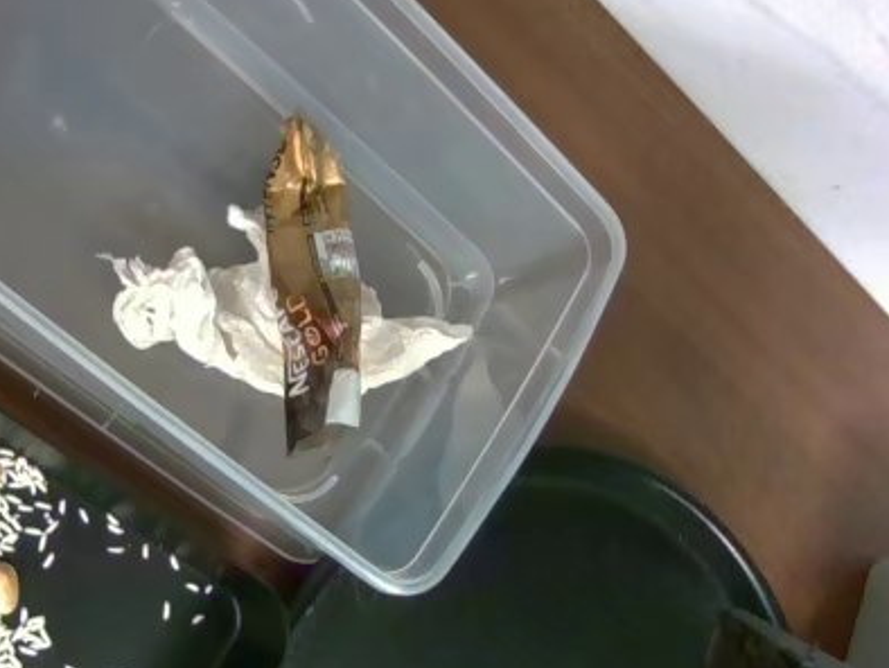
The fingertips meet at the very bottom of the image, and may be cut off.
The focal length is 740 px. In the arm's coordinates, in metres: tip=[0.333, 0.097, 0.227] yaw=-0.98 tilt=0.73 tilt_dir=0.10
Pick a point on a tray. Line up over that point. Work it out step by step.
Tray: at (159, 617)
Spot straight below the gripper: (134, 561)
Offset right in the picture ≈ 0.012 m
Offset up in the picture ≈ -0.024 m
Picture right, in the arm's axes = (cos(yaw), sin(yaw)) = (cos(-0.98), sin(-0.98)) = (0.557, -0.830)
Picture up, in the arm's axes = (-sin(yaw), cos(yaw)) = (0.830, 0.557)
Move = offset right × picture right + offset up × picture up = 0.012 × (0.557, -0.830) + (-0.024) × (0.830, 0.557) = (-0.013, -0.023) m
Target = tip + move = (0.333, 0.097) + (-0.013, -0.023) = (0.320, 0.074) m
Distance to move = √((-0.013)² + (-0.023)²) = 0.026 m
Already lined up (within 0.02 m)? 0.026 ≥ 0.02, so no
